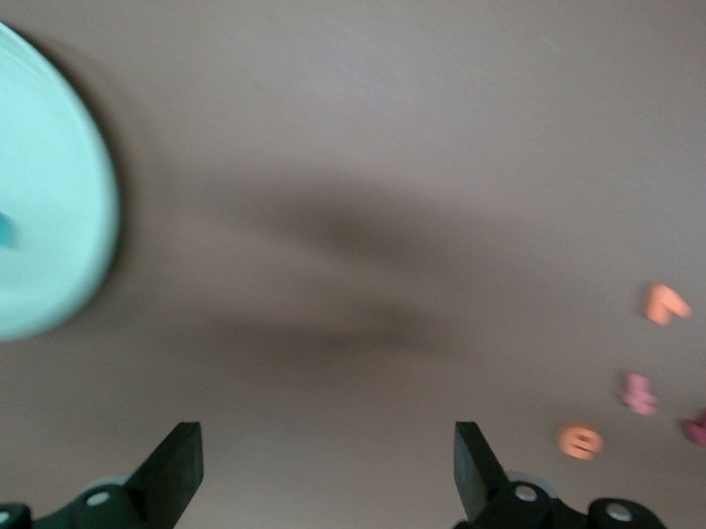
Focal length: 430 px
the green plate located at (60, 212) left/right of gripper	left
forward distance from fingertips along the tool axis to the green plate located at (60, 212) (cm)	10.9
